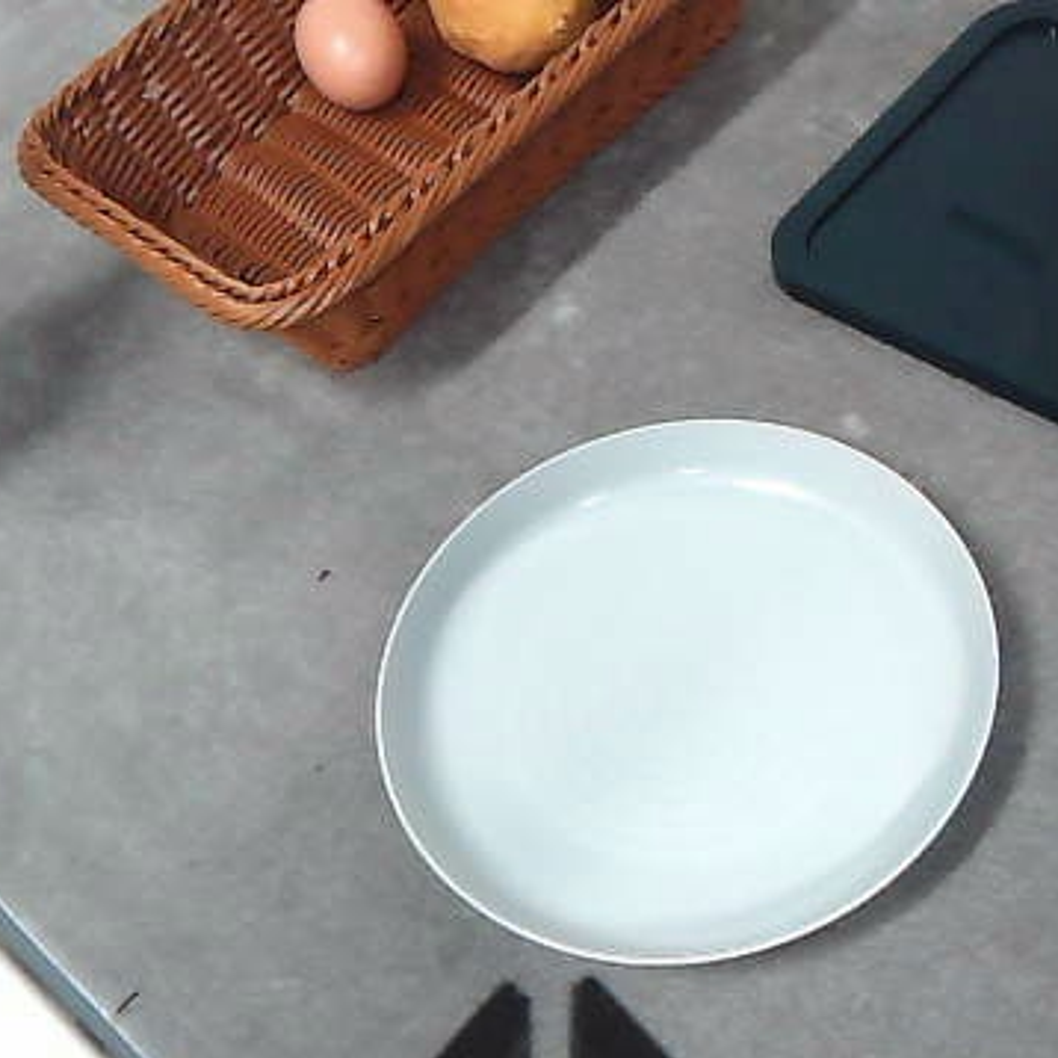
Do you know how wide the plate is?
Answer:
Just about 184 mm.
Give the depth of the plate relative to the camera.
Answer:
Maybe 408 mm.
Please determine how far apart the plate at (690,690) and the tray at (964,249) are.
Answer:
Straight line: 191 mm.
